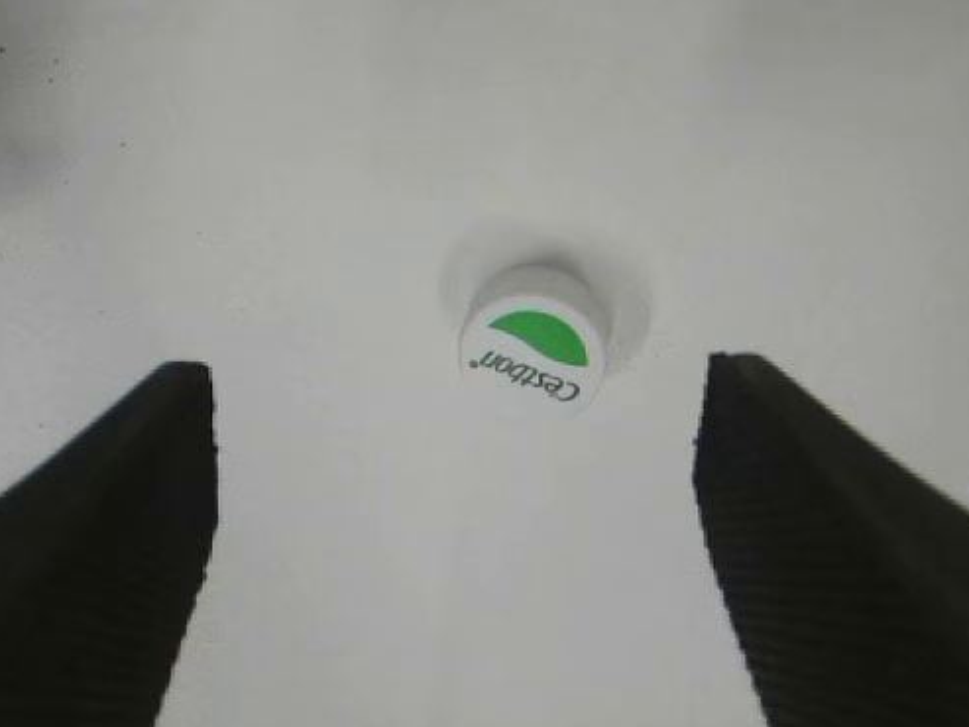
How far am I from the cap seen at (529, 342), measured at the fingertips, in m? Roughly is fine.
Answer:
0.07 m.
